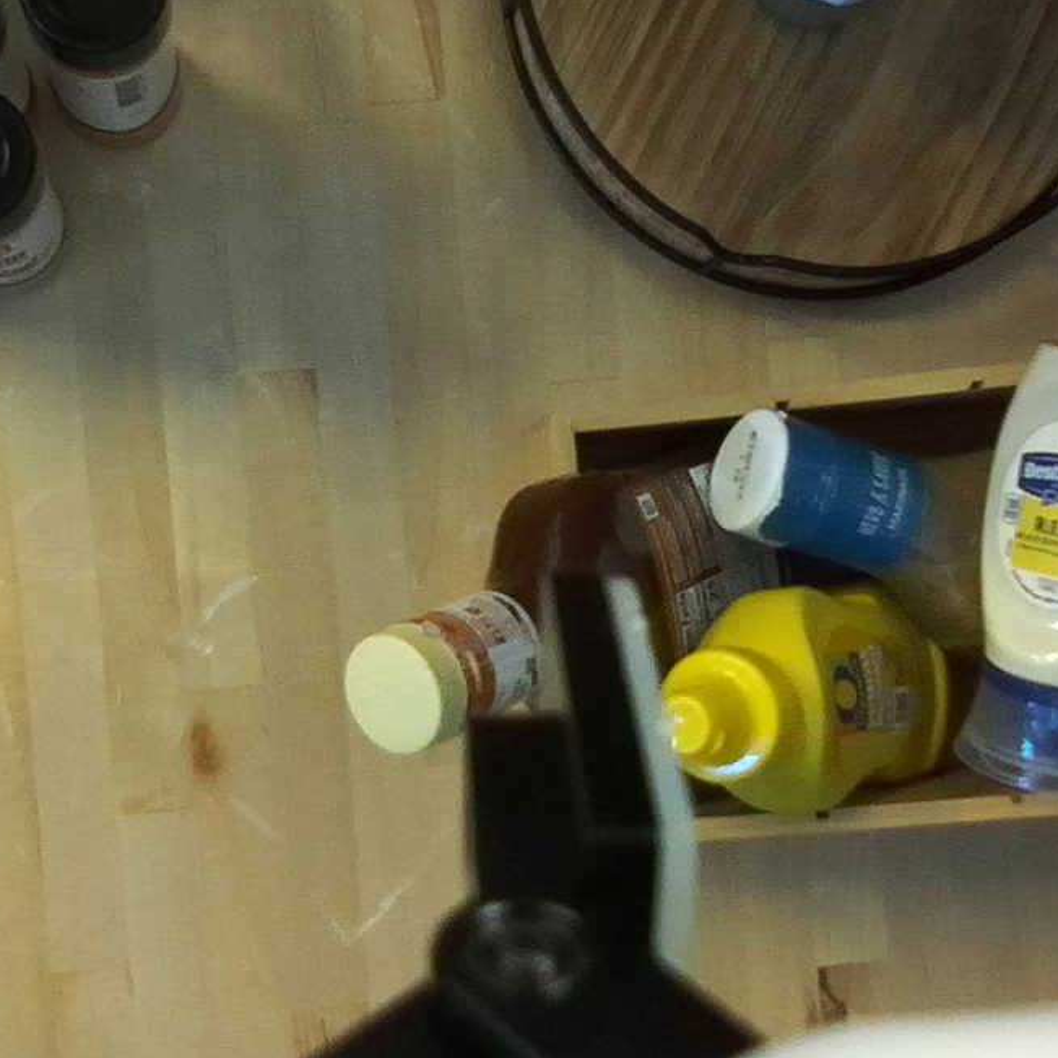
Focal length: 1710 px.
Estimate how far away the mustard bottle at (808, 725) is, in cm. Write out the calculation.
Physical size ≈ 7.0 cm
Edges: (805, 587), (811, 811)
Size in the image = √((811 − 805)² + (811 − 587)²) = 224 px
Distance = focal length × physical size / size in the image = 1710 × 7.0 / 224 = 53.4 cm
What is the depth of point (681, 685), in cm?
50.6
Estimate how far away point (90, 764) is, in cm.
61.4
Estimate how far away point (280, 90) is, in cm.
62.2
